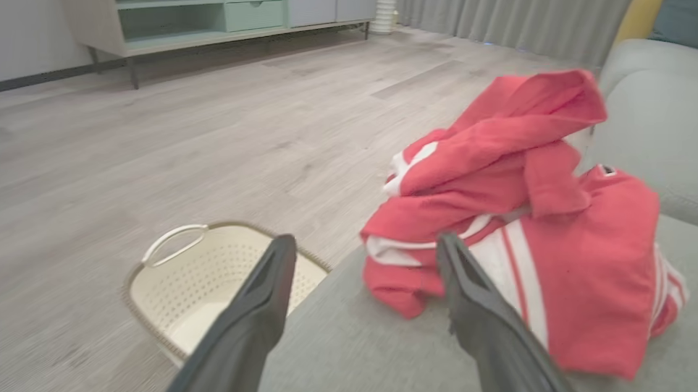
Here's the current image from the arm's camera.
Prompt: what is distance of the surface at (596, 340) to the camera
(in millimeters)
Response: It's 191mm away.

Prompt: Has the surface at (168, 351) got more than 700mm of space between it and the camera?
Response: Nope.

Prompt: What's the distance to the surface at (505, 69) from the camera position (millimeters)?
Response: Looks like 2607mm.

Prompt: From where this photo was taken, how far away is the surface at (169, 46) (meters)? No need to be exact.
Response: Roughly 1.63m.

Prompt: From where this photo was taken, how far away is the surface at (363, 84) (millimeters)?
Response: Looks like 1941mm.

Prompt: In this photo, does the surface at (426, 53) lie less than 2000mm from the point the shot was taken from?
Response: Nope.

